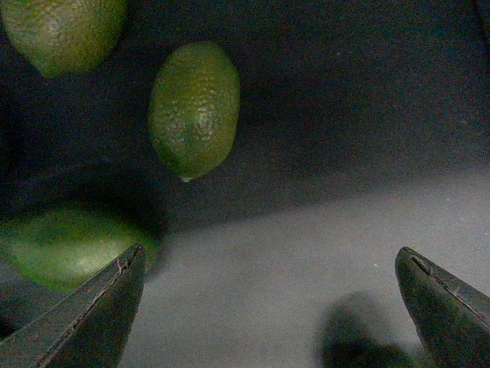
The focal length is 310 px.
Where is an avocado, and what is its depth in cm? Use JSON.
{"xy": [193, 107], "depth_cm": 15.8}
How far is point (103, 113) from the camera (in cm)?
20.9
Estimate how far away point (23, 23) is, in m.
0.158
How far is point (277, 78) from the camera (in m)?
0.208
